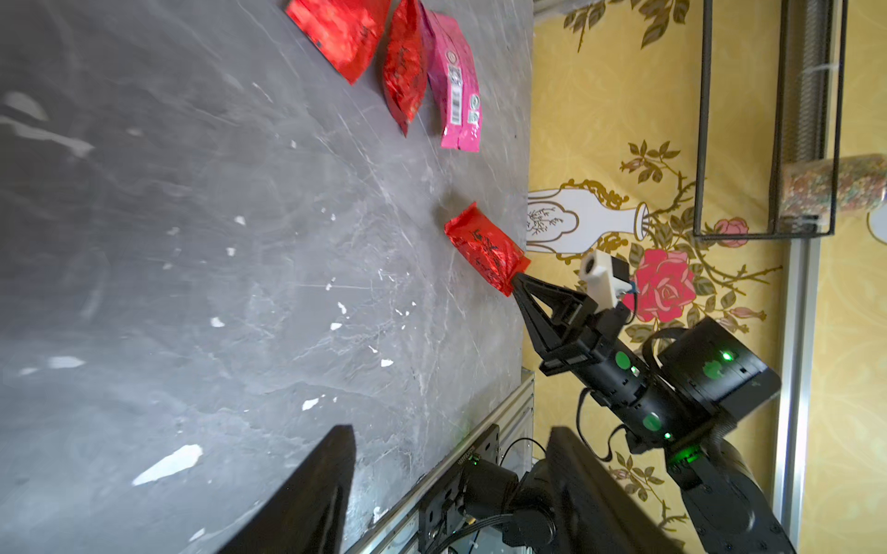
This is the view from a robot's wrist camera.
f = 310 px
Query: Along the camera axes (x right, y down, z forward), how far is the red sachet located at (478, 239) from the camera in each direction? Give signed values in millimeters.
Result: 36, -29, 325
